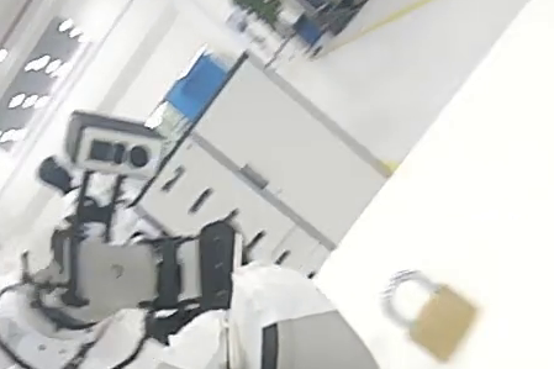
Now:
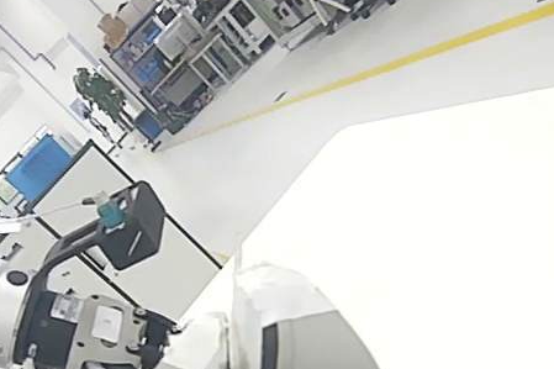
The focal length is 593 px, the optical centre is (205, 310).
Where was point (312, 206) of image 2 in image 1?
[515, 85]
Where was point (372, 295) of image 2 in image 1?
out of view
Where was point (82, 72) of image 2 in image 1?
out of view
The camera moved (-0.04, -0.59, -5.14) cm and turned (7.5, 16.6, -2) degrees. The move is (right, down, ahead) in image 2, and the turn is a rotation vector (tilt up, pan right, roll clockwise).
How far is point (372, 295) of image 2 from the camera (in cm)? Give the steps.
In image 1: out of view, so can't triangulate
Depth ≈ 46.6 cm
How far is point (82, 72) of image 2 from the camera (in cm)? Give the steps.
In image 1: out of view, so can't triangulate
Depth ≈ 598.9 cm
